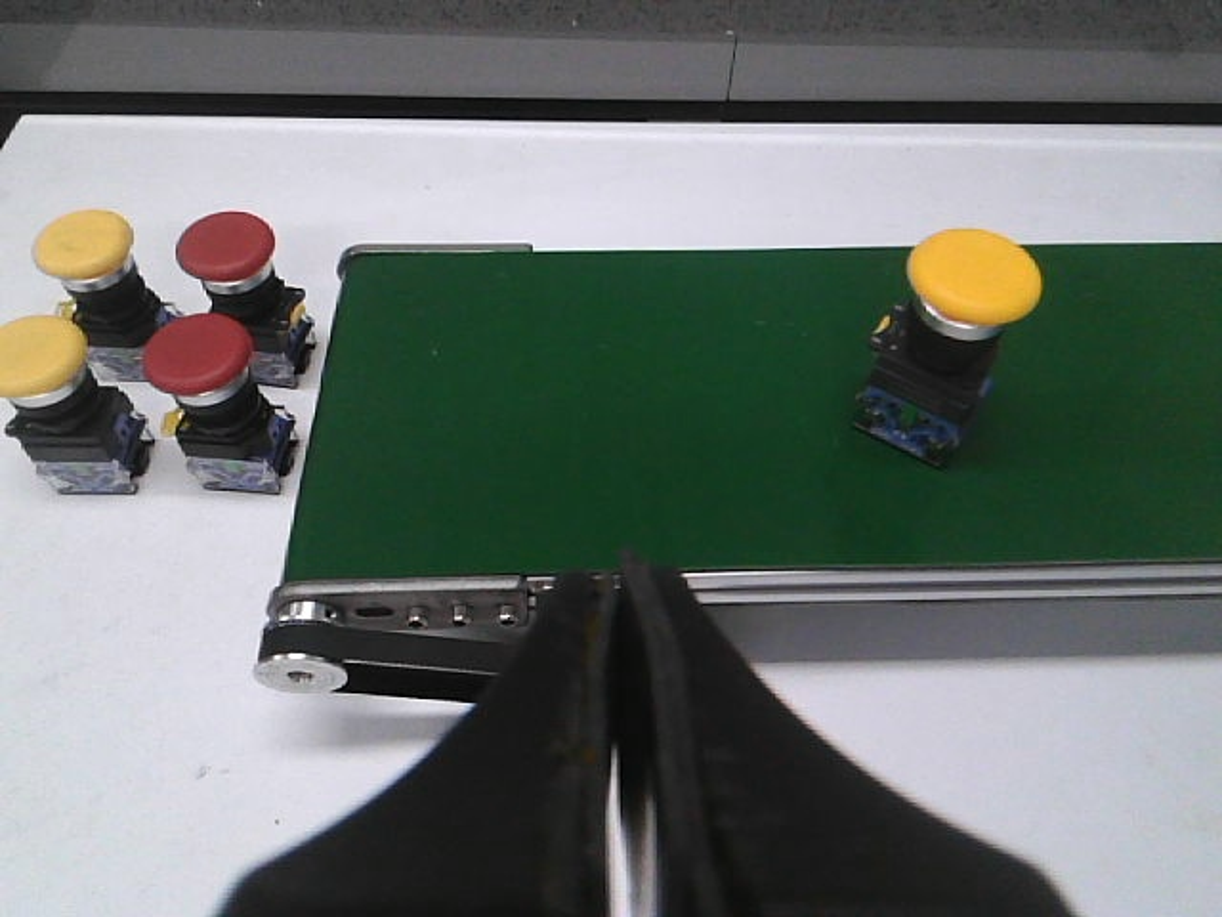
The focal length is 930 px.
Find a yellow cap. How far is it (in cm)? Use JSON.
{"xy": [974, 276], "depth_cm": 28.4}
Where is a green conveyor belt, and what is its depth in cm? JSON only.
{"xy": [531, 411], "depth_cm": 33.8}
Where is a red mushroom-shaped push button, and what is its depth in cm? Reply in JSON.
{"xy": [197, 354], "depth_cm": 34.3}
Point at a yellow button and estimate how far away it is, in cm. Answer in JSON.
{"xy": [44, 348], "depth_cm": 34.3}
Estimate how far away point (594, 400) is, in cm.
34.2
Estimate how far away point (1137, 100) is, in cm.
55.8
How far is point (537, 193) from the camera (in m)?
0.517
